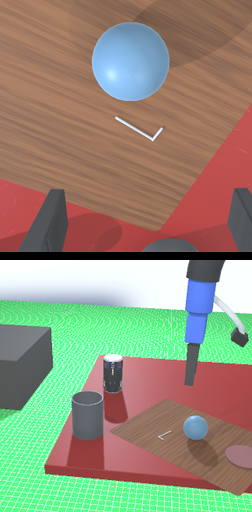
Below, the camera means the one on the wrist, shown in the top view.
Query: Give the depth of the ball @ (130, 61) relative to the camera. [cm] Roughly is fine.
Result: 23
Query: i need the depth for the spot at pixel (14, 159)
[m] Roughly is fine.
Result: 0.34
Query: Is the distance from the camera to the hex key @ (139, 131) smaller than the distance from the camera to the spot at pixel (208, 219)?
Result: yes
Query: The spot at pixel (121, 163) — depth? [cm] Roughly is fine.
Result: 35
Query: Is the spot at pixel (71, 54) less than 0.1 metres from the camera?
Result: no
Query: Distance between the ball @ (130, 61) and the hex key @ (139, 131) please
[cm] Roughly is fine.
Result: 11
